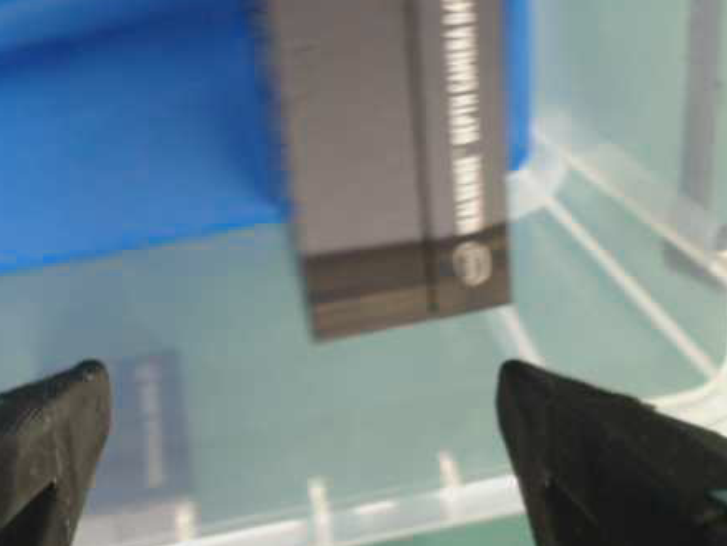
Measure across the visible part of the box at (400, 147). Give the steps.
Physical size: about 5.3 cm
Opposite edges: (283, 149), (506, 146)
Size in pixels = sqrt((506 - 283)^2 + (149 - 146)^2) = 223 px
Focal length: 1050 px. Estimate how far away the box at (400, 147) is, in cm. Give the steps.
Distance from the camera = focal length * physical size / size in pixels = 1050 * 5.3 / 223 = 25.0 cm
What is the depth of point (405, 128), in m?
0.24
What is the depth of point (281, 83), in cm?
23.3
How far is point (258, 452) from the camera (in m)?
0.26
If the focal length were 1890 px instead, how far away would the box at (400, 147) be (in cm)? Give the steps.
Distance from the camera = focal length * physical size / size in pixels = 1890 * 5.3 / 223 = 44.9 cm
